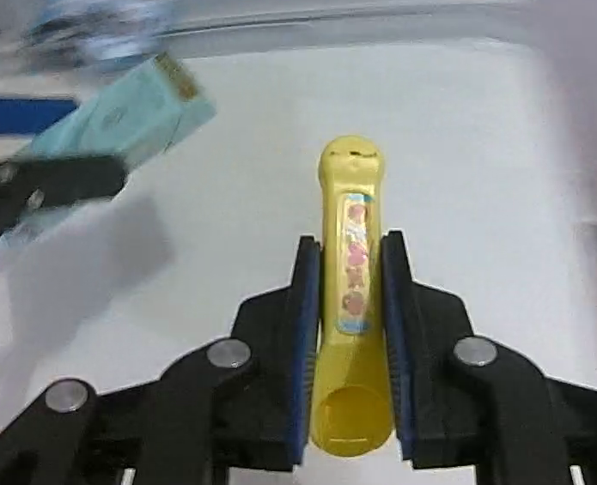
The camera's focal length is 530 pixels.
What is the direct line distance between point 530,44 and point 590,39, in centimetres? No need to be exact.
About 34 cm
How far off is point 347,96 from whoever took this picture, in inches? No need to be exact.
About 13 in
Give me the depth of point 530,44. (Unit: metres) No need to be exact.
About 0.32 m
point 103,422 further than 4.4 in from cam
No
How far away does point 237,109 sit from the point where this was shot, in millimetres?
About 336 mm
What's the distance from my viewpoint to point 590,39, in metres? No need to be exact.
About 0.56 m
